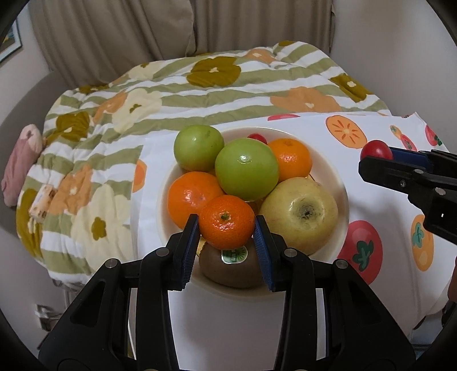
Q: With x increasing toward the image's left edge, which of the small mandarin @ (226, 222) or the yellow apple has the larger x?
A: the small mandarin
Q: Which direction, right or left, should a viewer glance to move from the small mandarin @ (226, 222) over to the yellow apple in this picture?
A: right
